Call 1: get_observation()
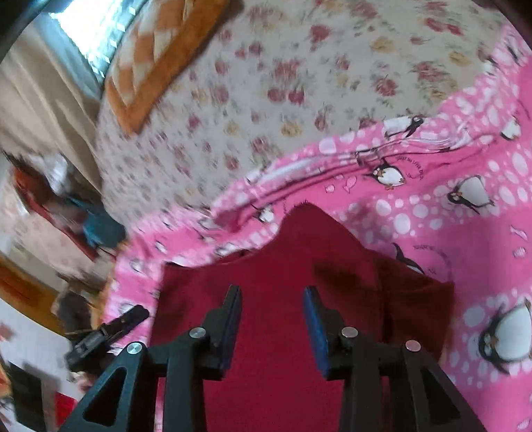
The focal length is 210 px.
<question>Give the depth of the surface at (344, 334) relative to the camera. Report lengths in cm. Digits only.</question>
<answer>7.3</answer>
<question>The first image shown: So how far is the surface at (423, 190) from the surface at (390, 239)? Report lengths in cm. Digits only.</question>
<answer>6.9</answer>
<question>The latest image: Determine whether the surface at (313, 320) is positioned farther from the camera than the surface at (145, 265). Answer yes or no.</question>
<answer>No</answer>
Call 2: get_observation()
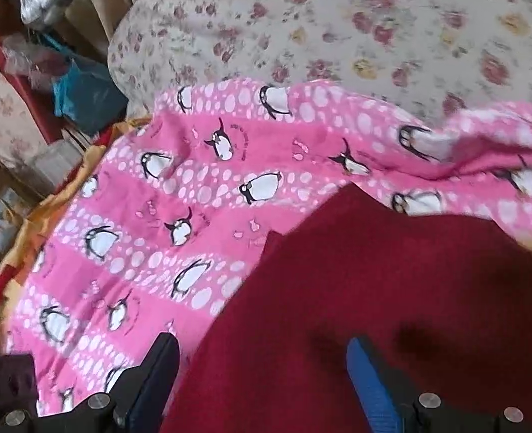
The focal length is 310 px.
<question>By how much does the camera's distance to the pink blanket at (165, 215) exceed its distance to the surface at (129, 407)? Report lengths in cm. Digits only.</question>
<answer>35.4</answer>
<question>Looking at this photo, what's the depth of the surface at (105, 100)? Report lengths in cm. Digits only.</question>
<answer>82.1</answer>
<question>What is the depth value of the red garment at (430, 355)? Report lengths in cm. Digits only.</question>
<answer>13.8</answer>
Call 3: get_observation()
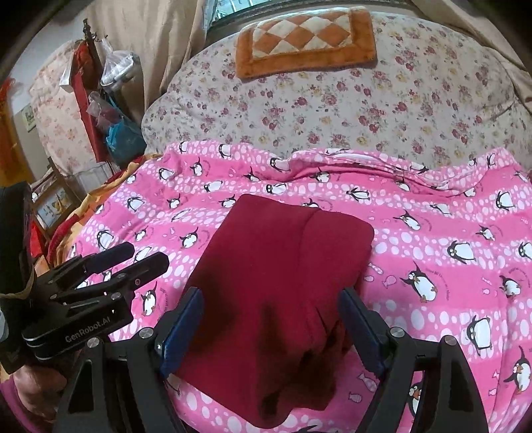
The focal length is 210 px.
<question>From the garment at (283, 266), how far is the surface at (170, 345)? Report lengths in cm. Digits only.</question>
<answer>14.6</answer>
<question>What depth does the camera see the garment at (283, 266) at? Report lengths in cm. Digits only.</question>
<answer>20.4</answer>
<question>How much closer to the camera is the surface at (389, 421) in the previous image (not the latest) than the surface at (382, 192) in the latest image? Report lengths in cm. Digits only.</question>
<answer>30.4</answer>
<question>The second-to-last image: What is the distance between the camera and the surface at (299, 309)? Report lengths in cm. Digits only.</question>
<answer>18.1</answer>
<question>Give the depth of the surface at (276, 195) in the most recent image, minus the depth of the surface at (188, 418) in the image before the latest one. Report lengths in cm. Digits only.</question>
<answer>30.1</answer>
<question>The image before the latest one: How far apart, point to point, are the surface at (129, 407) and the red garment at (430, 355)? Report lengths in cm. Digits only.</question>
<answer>14.8</answer>
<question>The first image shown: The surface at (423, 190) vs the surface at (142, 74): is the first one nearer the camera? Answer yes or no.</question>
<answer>Yes</answer>
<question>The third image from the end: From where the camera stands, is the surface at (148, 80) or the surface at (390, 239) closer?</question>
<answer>surface at (390, 239)</answer>
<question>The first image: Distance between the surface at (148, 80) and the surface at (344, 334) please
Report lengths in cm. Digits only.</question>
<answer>47.7</answer>
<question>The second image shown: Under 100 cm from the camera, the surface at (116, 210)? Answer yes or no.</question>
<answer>Yes</answer>
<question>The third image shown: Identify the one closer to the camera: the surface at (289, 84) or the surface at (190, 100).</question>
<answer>surface at (289, 84)</answer>
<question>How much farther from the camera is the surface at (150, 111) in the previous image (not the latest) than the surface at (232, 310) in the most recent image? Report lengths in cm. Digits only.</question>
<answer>47.8</answer>
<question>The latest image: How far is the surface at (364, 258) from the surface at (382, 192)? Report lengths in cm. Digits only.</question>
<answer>26.3</answer>
